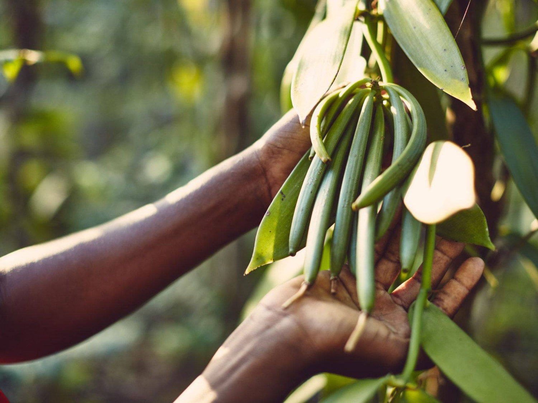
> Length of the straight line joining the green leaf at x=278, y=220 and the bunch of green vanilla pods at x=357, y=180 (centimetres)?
7.1
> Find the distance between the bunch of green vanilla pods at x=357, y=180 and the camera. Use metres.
0.416
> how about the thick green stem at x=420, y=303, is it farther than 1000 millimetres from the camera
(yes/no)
no
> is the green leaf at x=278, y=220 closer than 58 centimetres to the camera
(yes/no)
yes
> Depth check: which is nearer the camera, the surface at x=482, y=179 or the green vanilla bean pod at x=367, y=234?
green vanilla bean pod at x=367, y=234
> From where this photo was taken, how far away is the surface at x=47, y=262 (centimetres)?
59.7
